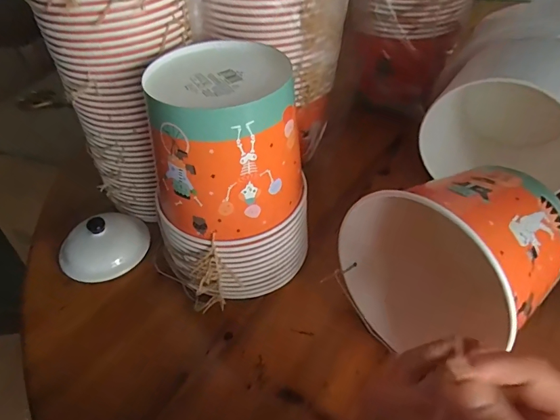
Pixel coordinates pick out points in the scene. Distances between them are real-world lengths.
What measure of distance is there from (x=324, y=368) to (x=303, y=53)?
1.078ft

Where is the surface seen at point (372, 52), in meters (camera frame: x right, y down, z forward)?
(0.149, -0.255, 0.687)

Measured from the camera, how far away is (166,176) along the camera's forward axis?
367mm

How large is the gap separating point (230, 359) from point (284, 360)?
0.173ft

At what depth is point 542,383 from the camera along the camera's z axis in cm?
22.3

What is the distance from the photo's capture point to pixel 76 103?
44.1 cm

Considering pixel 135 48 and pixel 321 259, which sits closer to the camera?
pixel 135 48

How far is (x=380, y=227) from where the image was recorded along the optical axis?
0.41 m

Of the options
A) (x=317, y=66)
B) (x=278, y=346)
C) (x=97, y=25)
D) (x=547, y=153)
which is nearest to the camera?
(x=97, y=25)

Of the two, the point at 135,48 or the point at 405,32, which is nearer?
the point at 135,48

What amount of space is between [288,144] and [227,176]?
2.55 inches

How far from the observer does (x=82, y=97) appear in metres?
0.42

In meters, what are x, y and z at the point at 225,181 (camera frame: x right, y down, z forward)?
(-0.047, -0.024, 0.349)

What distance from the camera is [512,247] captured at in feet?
1.04

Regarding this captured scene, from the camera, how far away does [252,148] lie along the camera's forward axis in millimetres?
338

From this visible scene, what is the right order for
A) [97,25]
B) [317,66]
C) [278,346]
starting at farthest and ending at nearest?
[317,66], [278,346], [97,25]

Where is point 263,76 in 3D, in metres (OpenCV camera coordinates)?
(-0.015, -0.117, 0.362)

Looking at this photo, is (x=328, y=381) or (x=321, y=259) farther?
(x=321, y=259)

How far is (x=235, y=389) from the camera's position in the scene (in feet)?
1.25

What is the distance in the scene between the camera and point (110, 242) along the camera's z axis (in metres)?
0.48

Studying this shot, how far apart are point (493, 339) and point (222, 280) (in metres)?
0.24

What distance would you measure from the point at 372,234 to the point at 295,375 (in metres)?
0.15

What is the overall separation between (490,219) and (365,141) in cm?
38.0
